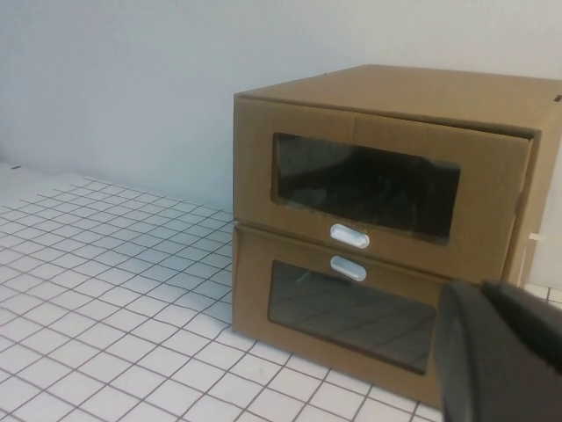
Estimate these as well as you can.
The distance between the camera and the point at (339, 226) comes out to 19.8 in.
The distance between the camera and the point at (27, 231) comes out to 36.0 in.
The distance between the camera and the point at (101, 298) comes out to 27.9 in.
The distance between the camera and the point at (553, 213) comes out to 29.2 in.
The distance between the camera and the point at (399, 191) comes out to 18.2 in.
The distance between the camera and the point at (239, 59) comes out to 36.2 in.
